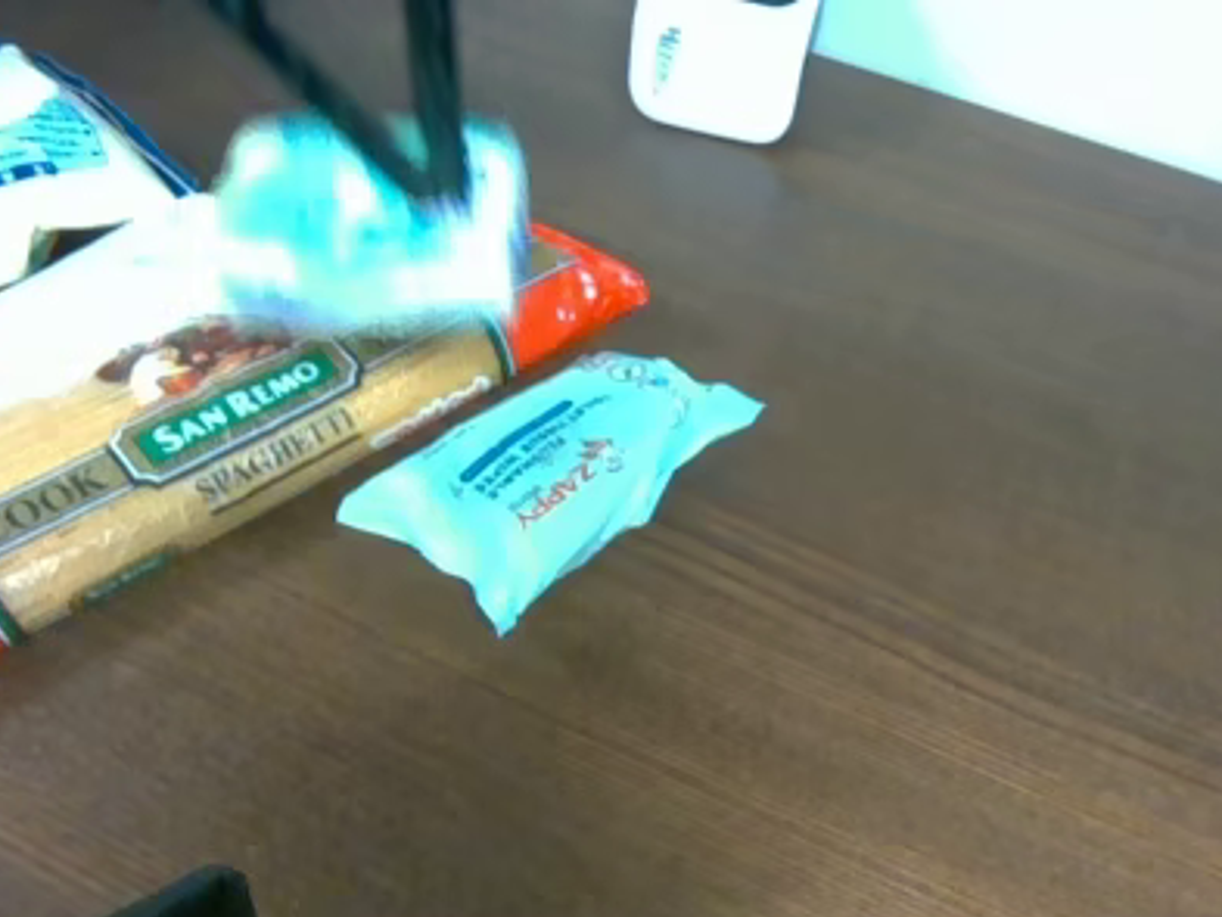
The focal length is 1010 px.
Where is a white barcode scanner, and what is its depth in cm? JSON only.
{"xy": [704, 104], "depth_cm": 53.8}
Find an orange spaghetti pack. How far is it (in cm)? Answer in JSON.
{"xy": [178, 414], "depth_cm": 32.3}
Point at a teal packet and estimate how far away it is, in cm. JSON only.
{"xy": [545, 477], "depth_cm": 32.5}
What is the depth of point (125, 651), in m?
0.306
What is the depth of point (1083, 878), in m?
0.298
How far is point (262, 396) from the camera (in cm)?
33.4
